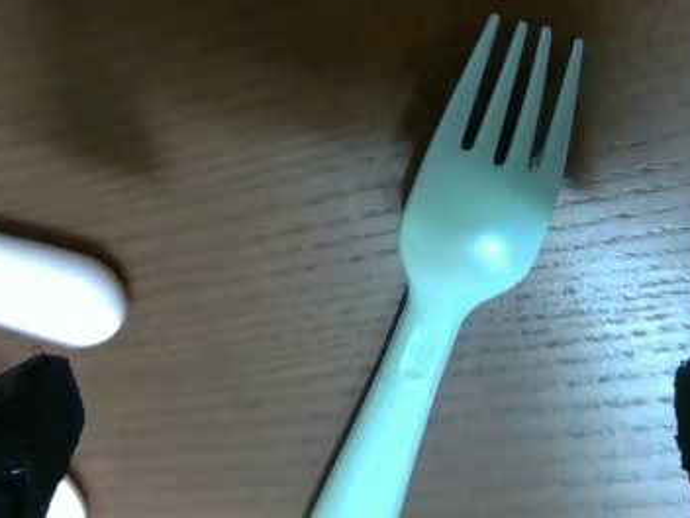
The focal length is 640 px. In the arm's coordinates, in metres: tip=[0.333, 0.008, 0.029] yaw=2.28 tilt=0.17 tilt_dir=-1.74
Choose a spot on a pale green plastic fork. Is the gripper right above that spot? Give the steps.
Pale green plastic fork: at (475, 224)
Where the gripper would land: (385, 266)
Gap right in the picture ≈ 0.016 m
Gap up in the picture ≈ 0.016 m
Picture right, in the arm's axes = (cos(yaw), sin(yaw)) = (cos(2.28), sin(2.28)) = (-0.651, 0.759)
Picture up, in the arm's axes = (-sin(yaw), cos(yaw)) = (-0.759, -0.651)
Move = gap right · picture right + gap up · picture up = 0.016 · (-0.651, 0.759) + 0.016 · (-0.759, -0.651) = (-0.023, 0.002) m
Goal = tip + move = (0.333, 0.008) + (-0.023, 0.002) = (0.310, 0.010) m
Distance to move = √((-0.023)² + 0.002²) = 0.023 m
Lined up (within 0.02 m)? 0.023 ≥ 0.02, so no
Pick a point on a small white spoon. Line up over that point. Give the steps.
Small white spoon: at (26, 285)
Where the gripper would land: (385, 266)
Gap right in the picture ≈ -0.080 m
Gap up in the picture ≈ -0.008 m
Picture right, in the arm's axes = (cos(yaw), sin(yaw)) = (cos(2.28), sin(2.28)) = (-0.651, 0.759)
Picture up, in the arm's axes = (-sin(yaw), cos(yaw)) = (-0.759, -0.651)
Move = gap right · picture right + gap up · picture up = -0.080 · (-0.651, 0.759) + (-0.008) · (-0.759, -0.651) = (0.058, -0.056) m
Goal = tip + move = (0.333, 0.008) + (0.058, -0.056) = (0.391, -0.048) m
Distance to move = √(0.058² + (-0.056)²) = 0.081 m
Lined up to begin with (within 0.02 m)? 0.081 ≥ 0.02, so no
